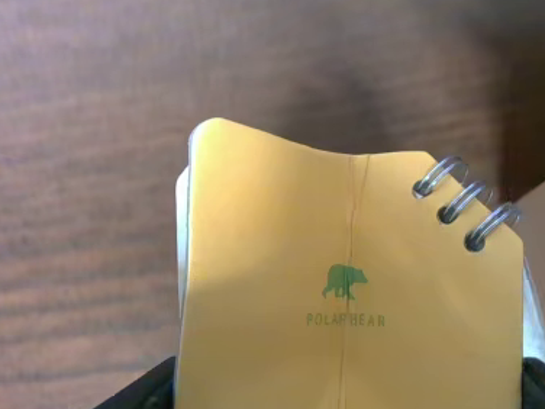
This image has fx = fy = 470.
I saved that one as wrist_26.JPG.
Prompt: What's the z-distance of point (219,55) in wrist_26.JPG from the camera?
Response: ~21.0 cm.

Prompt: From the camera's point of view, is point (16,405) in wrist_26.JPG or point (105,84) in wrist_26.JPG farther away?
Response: Point (105,84) in wrist_26.JPG.

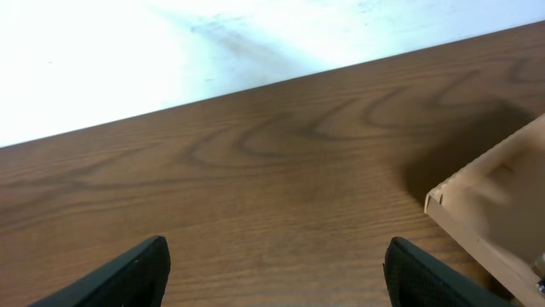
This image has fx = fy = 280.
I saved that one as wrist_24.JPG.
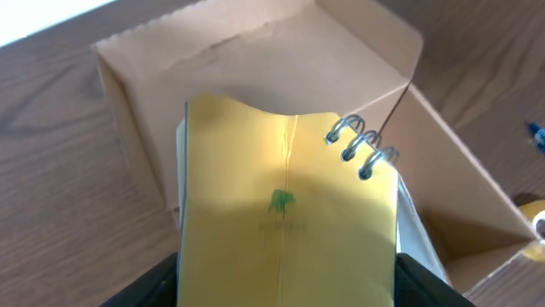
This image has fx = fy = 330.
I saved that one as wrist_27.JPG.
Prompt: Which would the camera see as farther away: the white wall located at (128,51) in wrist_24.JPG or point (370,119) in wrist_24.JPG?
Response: Point (370,119) in wrist_24.JPG.

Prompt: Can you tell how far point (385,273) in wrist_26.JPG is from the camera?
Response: ~8.4 cm.

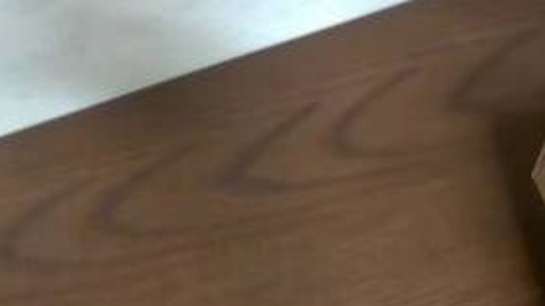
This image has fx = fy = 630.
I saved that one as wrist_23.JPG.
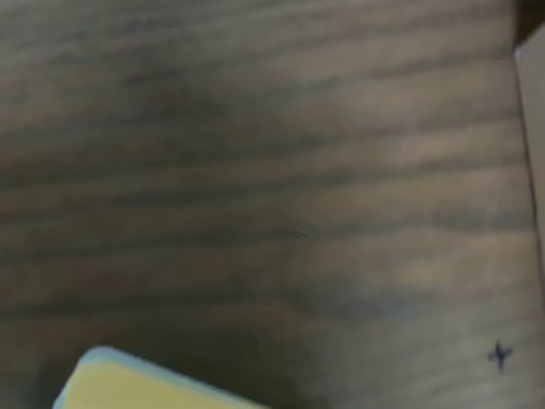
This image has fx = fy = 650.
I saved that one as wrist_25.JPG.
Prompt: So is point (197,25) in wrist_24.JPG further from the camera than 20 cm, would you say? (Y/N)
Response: Y.

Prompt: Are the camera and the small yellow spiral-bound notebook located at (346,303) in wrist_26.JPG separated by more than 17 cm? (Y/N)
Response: N.

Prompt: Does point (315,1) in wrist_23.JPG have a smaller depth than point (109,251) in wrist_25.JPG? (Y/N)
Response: N.

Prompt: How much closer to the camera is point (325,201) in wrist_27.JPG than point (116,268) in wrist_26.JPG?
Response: 10.6 cm.

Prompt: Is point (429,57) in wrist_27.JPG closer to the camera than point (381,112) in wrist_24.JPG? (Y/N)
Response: Y.

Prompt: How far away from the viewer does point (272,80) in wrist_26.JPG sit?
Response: ~20.4 cm.

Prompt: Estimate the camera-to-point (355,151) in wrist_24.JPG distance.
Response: ~41.3 cm.

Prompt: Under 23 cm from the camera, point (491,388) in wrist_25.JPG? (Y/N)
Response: Y.

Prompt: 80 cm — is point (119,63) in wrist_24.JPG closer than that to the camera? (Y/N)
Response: Y.

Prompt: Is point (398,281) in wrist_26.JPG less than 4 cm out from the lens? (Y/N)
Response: N.

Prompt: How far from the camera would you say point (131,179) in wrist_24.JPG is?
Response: ~43.7 cm.

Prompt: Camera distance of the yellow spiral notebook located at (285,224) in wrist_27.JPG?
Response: ~8.4 cm.

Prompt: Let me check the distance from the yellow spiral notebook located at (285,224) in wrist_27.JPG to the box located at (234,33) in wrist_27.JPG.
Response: ~24.1 cm.

